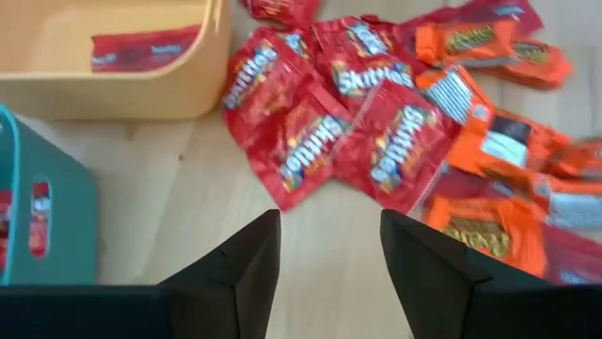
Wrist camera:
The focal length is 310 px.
TCP approach distance the red candy packet seen at 393,149: 10.6 centimeters
fingertip-to-orange wrapper seen at 496,225 distance: 14.3 centimeters
fingertips to the teal bin seen at 36,163: Left by 16.4 centimeters, up by 0.2 centimeters and forward by 6.7 centimeters
the yellow-orange bin seen at 53,88 offset above or below gripper aim (wrist camera): Up by 4.0 centimeters
forward reach from the fingertips to the yellow-orange bin seen at 53,88: 9.8 centimeters
the red candy packet seen at 393,149 lateral displacement from the jaws: Right by 5.1 centimeters
required lateral move for the yellow-orange bin seen at 53,88: Left
